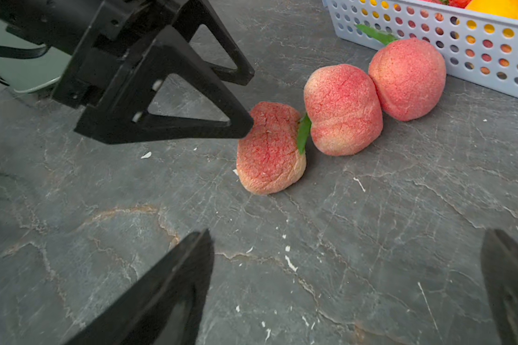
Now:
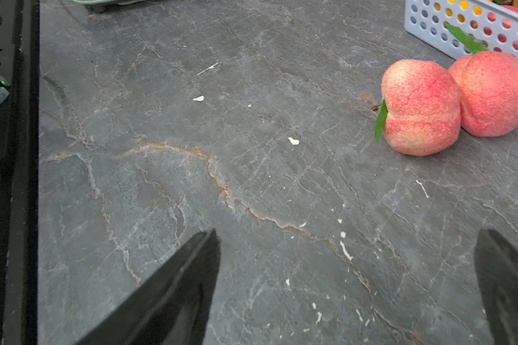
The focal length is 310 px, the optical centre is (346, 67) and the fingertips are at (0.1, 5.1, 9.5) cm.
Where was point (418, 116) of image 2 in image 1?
[333, 119]
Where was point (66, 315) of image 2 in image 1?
out of view
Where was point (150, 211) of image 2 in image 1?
[105, 278]
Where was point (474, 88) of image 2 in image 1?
[388, 77]
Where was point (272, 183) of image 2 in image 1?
[220, 218]
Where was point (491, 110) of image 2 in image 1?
[406, 94]
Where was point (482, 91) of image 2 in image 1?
[395, 78]
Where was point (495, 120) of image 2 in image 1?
[413, 102]
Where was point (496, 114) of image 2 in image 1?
[411, 97]
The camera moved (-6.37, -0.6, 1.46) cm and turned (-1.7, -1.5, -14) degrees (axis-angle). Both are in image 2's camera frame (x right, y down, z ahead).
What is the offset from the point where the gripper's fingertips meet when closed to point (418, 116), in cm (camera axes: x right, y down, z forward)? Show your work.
Same point in image 1: (333, 119)
Lens distortion: small
With the camera's turn undone = (333, 119) rotated by (1.7, 1.5, 14) degrees = (330, 106)
Parallax in x = 330 - 418 = -88 px
Pixels from centre = 330 - 346 = -16 px
Depth = (focal length · move right - pixels from centre · move ahead) / parallax = (310 · (-6.37) - (-16) · 1.46) / (-88) = (-1974.7 - (-23.36)) / (-88) = -1951.34 / (-88) = 22.2 cm
Right of the camera ≈ 5.1 cm
Down from the camera ≈ 3.2 cm
From the fingertips = (right, down, depth) - fingertips = (5.1, 3.2, 22.2) - (0.1, 5.1, 9.5) = (5.0, -1.9, 12.7) cm
Between the fingers? no
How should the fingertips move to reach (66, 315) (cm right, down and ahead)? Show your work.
Same point in image 1: out of view, so can't triangulate
Depth by eye ≈ 19.3 cm
Right of the camera ≈ -17.5 cm
Down from the camera ≈ 14.4 cm
From the fingertips = (right, down, depth) - fingertips = (-17.5, 14.4, 19.3) - (0.1, 5.1, 9.5) = (-17.6, 9.3, 9.8) cm
Between the fingers? no
